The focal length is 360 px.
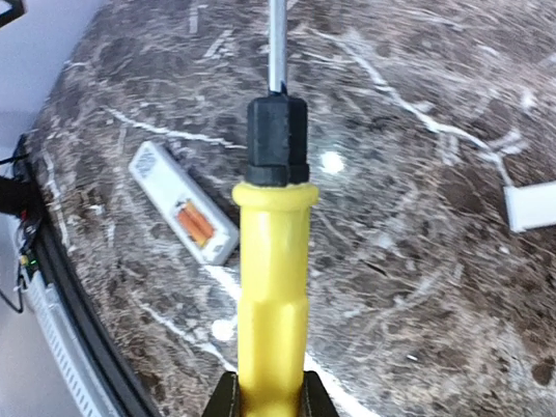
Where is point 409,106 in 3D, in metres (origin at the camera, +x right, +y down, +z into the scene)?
(0.092, -0.071, 0.230)

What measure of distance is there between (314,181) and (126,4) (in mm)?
495

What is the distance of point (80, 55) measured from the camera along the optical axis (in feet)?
1.78

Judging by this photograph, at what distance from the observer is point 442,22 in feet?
0.74

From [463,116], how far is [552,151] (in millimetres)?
65

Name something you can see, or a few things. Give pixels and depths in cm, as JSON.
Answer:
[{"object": "screwdriver", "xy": [272, 309], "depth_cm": 7.5}, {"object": "remote control", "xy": [181, 203], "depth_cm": 29.0}]

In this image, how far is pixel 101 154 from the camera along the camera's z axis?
41.1cm

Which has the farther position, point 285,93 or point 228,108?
point 228,108

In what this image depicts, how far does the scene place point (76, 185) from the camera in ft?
1.41

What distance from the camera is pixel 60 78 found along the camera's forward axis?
1.868 ft

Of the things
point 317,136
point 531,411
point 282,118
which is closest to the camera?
point 282,118

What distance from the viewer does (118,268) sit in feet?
1.14

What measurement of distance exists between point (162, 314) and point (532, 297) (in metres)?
0.29

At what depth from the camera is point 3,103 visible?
21.84 inches

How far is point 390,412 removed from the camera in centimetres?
19.3

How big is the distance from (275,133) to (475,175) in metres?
0.18

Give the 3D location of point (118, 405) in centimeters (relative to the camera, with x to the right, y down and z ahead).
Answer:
(-16.6, 20.7, 30.9)

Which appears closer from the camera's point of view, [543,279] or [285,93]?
[285,93]
